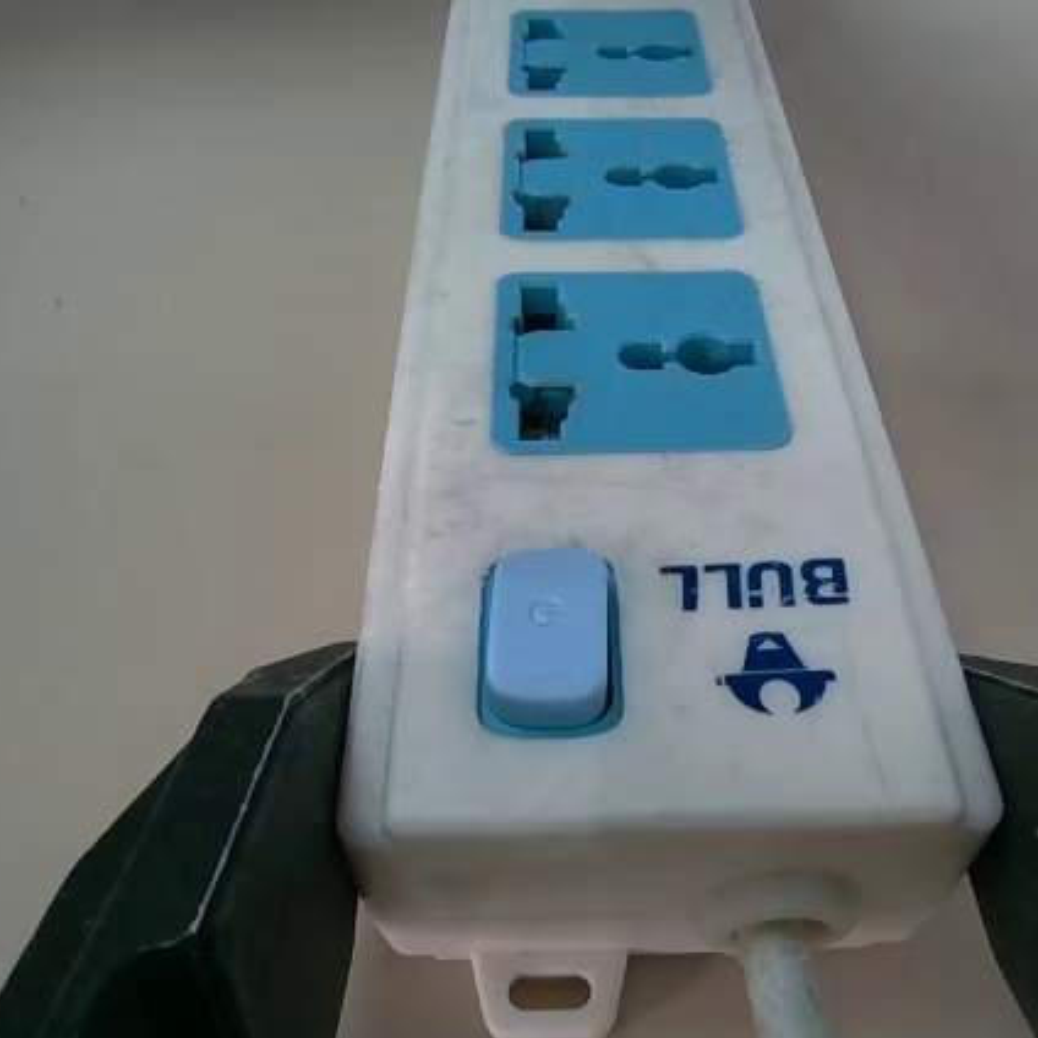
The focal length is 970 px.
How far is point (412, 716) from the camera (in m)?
0.08
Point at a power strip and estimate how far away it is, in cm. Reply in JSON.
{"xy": [667, 720], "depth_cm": 8.1}
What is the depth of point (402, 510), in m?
0.10
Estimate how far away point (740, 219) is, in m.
0.12
